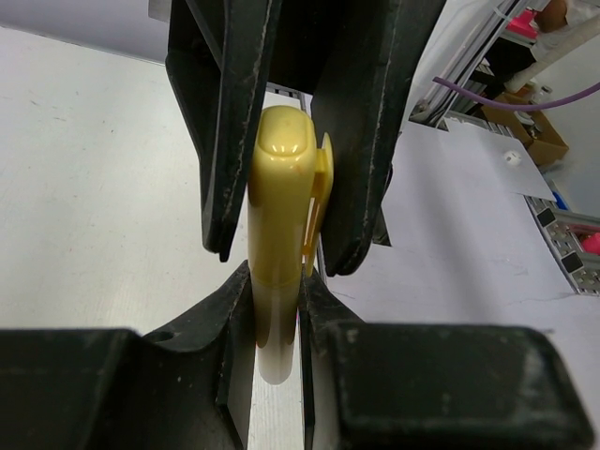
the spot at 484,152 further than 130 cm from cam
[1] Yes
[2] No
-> 2
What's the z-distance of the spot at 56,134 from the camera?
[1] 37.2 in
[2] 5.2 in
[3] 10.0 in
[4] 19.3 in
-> 4
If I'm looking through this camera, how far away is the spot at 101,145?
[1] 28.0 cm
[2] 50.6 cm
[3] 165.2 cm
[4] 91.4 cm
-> 2
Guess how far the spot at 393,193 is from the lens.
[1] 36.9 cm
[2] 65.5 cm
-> 2
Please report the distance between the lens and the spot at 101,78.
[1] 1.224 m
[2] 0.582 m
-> 2
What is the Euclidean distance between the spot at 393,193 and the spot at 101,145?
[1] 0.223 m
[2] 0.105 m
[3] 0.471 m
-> 3
